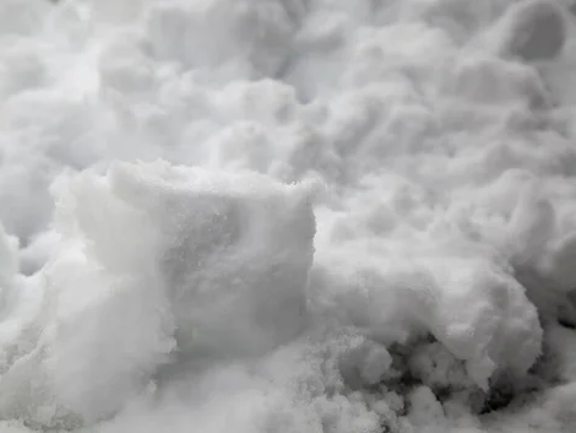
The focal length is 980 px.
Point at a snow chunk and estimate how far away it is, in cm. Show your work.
Position in the image: (226, 253)
Endpoints: (159, 164), (289, 336)
Apparent span = √((289 − 159)² + (336 − 164)²) = 216 px
Actual span ≈ 18.0 cm
Depth = focal length × actual span / apparent span = 980 × 18.0 / 216 = 81.7 cm
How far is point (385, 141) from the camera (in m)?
0.991
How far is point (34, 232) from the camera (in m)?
0.972
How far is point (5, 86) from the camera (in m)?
1.070
